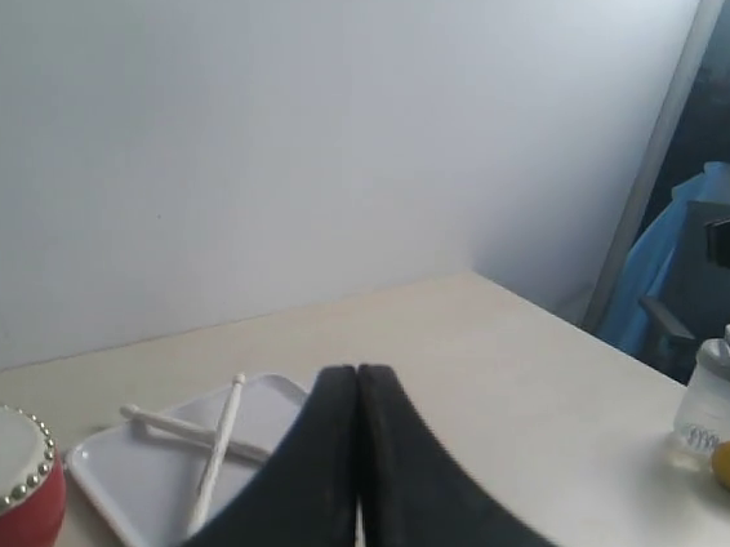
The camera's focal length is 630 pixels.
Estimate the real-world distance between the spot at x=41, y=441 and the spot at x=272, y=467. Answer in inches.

Roughly 17.2 inches.

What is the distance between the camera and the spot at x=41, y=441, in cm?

Somewhere near 45.0 centimeters.

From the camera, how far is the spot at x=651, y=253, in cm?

Depth: 179.0 centimeters.

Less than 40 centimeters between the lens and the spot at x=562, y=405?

No

